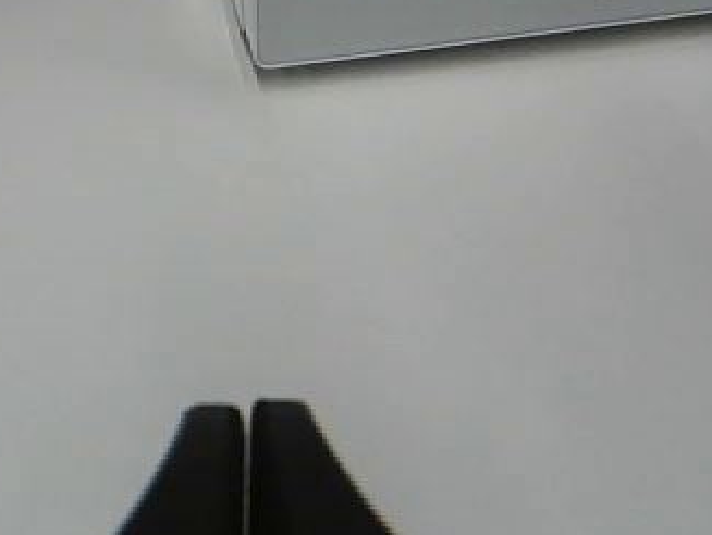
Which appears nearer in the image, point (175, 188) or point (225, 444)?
point (225, 444)

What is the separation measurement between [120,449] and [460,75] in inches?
10.32

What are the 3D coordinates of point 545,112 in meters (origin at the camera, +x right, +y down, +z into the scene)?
(0.092, -0.076, 0.534)

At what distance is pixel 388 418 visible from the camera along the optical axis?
42.1cm

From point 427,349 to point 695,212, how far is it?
5.69 inches

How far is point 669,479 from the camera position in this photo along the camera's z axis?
412 mm

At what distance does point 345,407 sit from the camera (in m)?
0.424

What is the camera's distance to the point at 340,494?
0.097 meters

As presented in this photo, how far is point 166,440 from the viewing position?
0.409 meters

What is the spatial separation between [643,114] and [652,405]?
16.6cm

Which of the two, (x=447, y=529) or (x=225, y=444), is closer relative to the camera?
(x=225, y=444)

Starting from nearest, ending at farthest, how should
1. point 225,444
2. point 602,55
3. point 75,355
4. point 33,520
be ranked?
1. point 225,444
2. point 33,520
3. point 75,355
4. point 602,55

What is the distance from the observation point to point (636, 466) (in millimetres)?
415

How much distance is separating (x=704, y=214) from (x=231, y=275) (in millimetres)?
211

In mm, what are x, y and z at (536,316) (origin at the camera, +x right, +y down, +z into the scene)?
(74, 20, 456)

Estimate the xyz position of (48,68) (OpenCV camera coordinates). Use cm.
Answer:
(-16.0, -10.4, 54.4)

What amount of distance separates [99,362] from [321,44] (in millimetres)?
195

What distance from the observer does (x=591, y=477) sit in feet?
1.348

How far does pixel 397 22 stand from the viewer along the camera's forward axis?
0.522 meters

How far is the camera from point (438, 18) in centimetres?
52.7

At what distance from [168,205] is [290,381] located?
0.364 feet

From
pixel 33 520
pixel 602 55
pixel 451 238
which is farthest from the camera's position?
pixel 602 55

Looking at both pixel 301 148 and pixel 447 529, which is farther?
pixel 301 148
